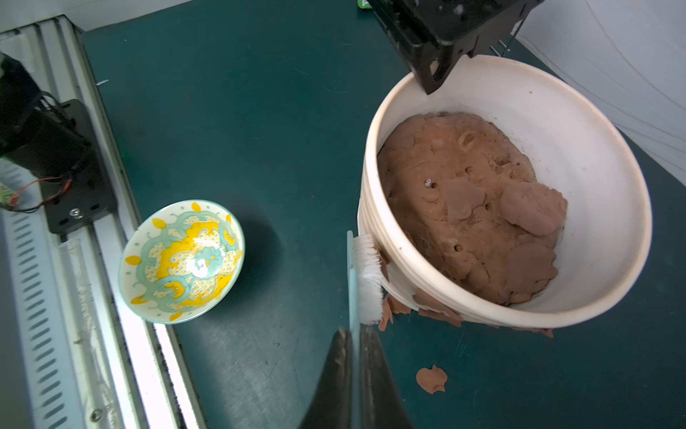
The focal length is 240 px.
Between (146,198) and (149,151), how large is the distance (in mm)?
76

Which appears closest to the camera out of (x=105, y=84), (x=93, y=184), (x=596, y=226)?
(x=596, y=226)

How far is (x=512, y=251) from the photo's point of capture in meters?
0.214

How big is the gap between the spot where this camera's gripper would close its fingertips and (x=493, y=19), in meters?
0.173

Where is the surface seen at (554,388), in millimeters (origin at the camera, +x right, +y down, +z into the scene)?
(243, 194, 280)

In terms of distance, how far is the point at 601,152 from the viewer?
20.8cm

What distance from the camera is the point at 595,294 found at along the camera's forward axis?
162 mm

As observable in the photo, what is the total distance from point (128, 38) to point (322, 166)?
0.446 m

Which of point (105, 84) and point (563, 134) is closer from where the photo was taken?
point (563, 134)

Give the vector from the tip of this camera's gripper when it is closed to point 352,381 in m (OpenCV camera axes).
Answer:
(0.001, -0.006, -0.027)

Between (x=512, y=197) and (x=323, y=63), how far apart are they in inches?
15.54

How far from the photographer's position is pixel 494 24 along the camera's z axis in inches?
5.36

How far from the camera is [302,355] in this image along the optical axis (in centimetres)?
27.6

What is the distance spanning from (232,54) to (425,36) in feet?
1.406

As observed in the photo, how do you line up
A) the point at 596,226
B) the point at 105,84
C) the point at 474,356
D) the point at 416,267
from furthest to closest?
the point at 105,84 → the point at 474,356 → the point at 596,226 → the point at 416,267

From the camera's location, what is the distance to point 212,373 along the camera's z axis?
266mm

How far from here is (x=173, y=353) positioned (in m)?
0.268

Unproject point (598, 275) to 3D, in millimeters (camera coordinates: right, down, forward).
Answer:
(188, 45, 179)

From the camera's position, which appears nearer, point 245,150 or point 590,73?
point 245,150

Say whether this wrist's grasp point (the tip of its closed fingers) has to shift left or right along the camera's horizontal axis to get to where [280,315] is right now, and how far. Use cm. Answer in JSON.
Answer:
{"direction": "left", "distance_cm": 8.0}

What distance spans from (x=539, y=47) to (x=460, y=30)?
20.49 inches

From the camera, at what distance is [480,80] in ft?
0.758

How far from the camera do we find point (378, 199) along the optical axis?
0.158 m

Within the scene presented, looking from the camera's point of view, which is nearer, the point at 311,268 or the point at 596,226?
the point at 596,226

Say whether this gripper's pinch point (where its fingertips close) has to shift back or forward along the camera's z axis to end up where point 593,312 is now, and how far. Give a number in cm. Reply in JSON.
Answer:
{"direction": "forward", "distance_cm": 4.6}

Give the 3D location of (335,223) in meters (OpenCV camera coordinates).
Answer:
(-0.015, 0.016, 0.339)

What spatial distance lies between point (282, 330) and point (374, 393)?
0.255 metres
